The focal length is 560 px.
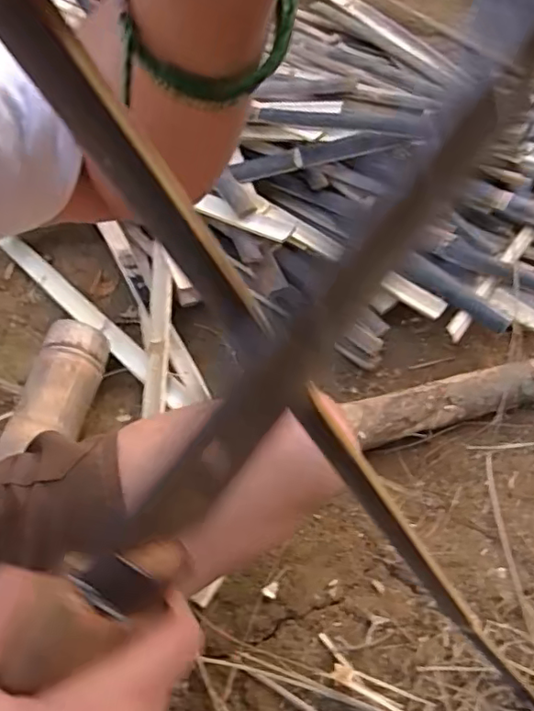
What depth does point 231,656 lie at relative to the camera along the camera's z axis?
63.8 cm

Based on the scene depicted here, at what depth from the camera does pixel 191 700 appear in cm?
62.4

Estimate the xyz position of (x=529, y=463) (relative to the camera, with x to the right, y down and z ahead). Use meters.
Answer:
(0.380, 0.157, 0.771)

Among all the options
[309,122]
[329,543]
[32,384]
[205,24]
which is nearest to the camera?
[205,24]

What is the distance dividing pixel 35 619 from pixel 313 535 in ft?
1.917

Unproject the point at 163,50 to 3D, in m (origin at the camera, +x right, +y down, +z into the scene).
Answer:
(-0.031, -0.094, 0.195)

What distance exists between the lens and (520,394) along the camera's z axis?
0.790 metres

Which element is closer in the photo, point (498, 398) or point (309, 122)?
point (498, 398)

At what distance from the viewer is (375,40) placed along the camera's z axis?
1427mm

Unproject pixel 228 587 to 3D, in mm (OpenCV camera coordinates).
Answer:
(-47, 294, 685)

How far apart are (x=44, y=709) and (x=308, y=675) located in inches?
21.82

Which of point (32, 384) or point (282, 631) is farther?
point (32, 384)

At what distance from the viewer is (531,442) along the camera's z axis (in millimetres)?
787

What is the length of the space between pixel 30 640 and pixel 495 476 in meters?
0.717

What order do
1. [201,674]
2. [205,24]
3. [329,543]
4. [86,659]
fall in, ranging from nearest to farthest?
[86,659]
[205,24]
[201,674]
[329,543]

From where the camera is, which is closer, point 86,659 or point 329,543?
point 86,659

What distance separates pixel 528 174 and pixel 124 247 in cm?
68.1

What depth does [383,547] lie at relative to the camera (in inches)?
27.86

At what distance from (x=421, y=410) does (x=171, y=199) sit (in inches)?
26.08

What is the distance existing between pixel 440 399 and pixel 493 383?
87mm

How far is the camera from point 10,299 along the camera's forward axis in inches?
40.12

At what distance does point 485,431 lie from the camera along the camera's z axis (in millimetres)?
791

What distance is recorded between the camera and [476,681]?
0.600 m
